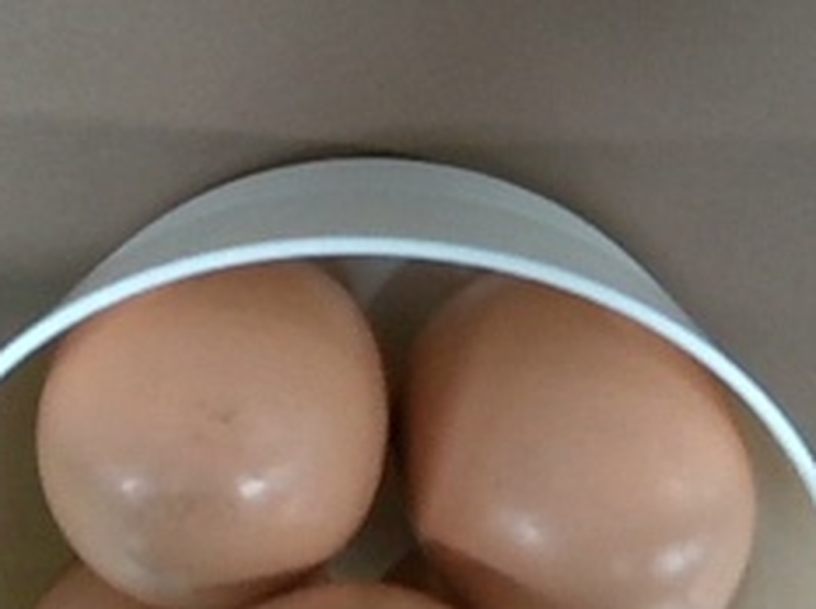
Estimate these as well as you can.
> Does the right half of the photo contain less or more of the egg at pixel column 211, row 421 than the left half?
less
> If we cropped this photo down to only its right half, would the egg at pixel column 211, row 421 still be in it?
no
